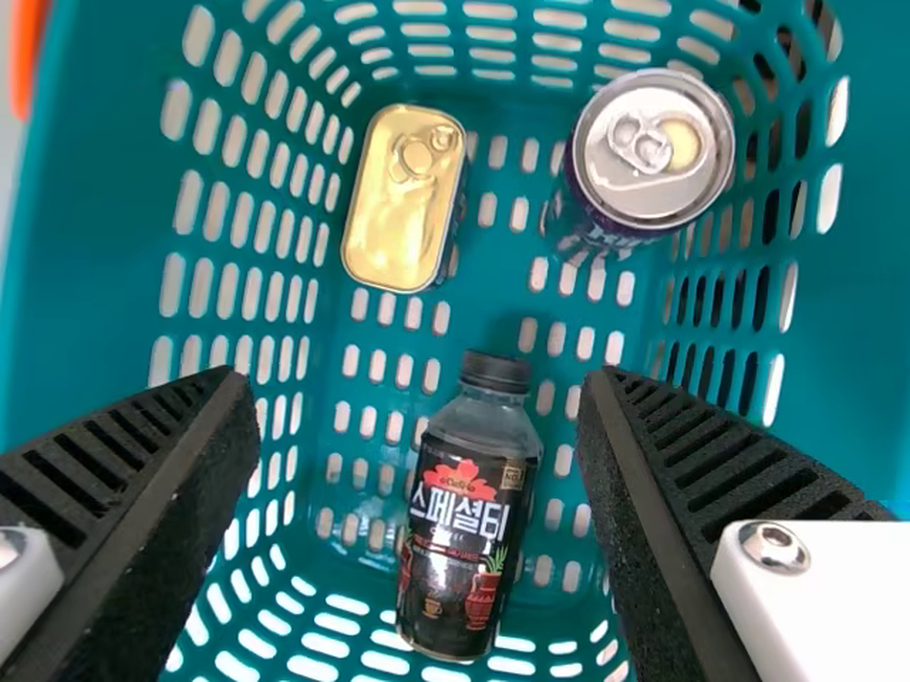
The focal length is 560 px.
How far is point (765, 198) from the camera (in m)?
0.217
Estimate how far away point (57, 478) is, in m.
0.082
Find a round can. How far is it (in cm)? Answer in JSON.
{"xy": [650, 149], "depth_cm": 19.0}
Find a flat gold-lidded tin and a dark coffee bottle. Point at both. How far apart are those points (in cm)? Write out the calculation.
Flat gold-lidded tin: at (404, 199), depth ≈ 30.4 cm
Dark coffee bottle: at (474, 519), depth ≈ 28.3 cm
Difference in the image plane ≈ 17.2 cm
Depth difference = 30.4 − 28.3 = 2.1 cm
Distance = √(difference in the image plane² + depth difference²) = √(17.2² + 2.1²) = 17.3 cm
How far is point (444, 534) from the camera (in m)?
0.286
